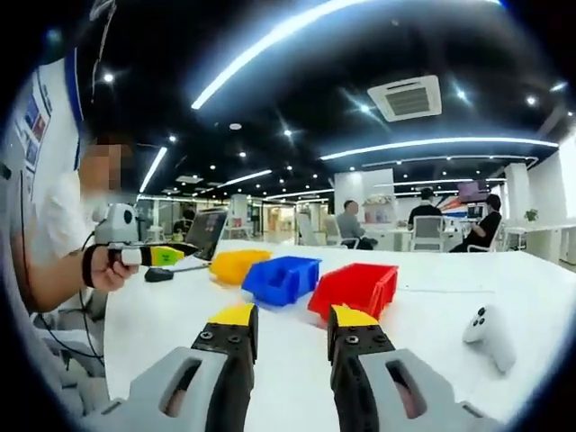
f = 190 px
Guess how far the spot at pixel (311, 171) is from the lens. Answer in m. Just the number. 5.18
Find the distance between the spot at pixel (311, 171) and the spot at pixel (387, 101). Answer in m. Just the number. 3.37
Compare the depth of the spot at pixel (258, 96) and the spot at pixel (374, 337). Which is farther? spot at pixel (258, 96)
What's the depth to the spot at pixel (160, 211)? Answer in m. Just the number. 4.84
